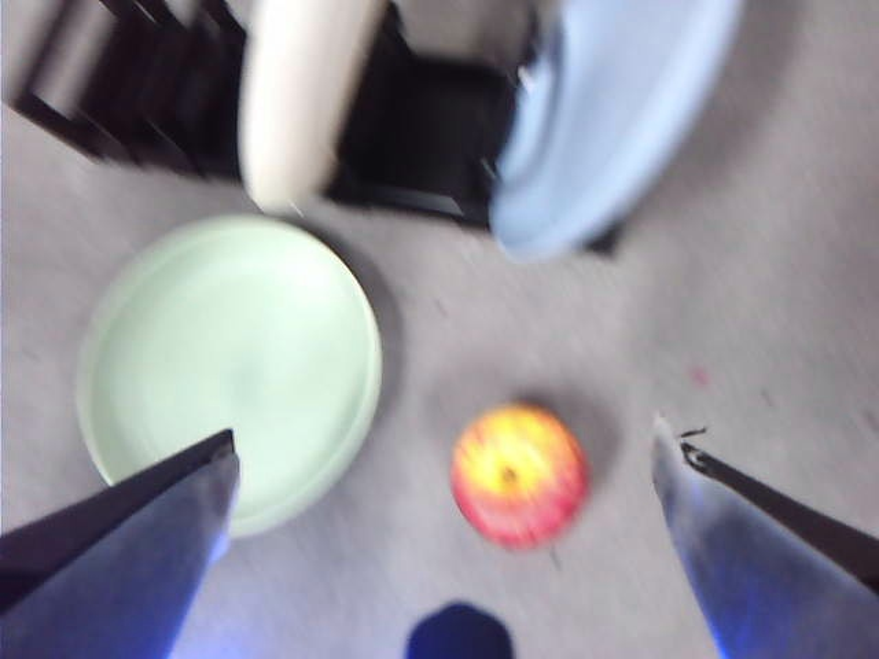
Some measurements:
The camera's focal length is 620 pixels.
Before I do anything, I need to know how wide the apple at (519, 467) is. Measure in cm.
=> 6.7 cm
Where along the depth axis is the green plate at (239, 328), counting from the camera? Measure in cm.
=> 41.8 cm
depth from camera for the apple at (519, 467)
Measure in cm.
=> 30.3 cm
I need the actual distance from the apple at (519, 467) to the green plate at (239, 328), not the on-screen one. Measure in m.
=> 0.221 m
